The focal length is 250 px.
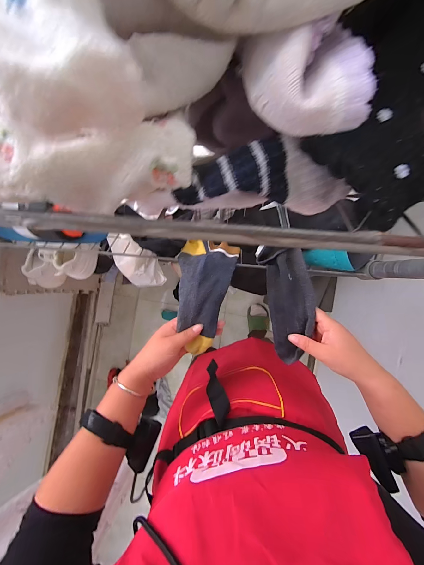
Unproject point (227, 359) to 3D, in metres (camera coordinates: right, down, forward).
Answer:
(0.042, 0.210, 0.671)

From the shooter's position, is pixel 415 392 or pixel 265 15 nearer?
pixel 265 15

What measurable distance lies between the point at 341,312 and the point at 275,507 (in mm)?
1001

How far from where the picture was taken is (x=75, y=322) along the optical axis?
1324 mm

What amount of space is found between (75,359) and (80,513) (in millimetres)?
1198

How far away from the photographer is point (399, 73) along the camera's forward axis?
0.09 meters

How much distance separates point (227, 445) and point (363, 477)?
0.563 ft

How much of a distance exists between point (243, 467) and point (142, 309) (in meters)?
1.13

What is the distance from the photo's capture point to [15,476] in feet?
1.83

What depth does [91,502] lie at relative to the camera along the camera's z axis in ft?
1.07

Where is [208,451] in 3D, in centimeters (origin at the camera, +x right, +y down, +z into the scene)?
(-0.5, 23.0, 33.7)

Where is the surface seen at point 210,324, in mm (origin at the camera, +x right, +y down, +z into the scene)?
(-3, 72, 421)

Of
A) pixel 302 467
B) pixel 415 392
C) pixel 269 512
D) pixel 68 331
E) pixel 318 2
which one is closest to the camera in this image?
pixel 318 2

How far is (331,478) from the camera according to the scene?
0.22m

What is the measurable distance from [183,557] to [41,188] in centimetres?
26.0

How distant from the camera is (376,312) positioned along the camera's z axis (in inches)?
32.78

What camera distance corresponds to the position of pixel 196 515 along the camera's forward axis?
209 millimetres

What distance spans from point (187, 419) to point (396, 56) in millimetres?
502

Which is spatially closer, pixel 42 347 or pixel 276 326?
pixel 276 326

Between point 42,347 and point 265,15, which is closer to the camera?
point 265,15

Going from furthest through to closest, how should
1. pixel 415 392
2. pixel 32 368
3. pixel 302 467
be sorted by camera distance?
pixel 32 368 → pixel 415 392 → pixel 302 467

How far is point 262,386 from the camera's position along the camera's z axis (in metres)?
0.46

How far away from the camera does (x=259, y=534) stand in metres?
0.19
